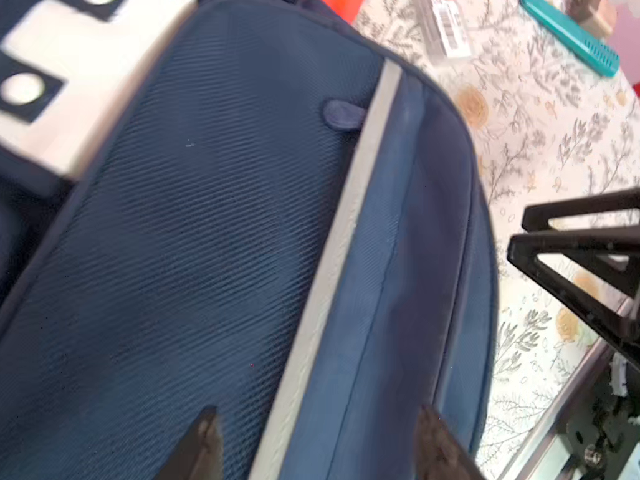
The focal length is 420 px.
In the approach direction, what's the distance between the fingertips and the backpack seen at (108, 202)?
3.3 in
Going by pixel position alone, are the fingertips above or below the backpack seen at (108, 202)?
below
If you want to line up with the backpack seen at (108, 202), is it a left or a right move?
left
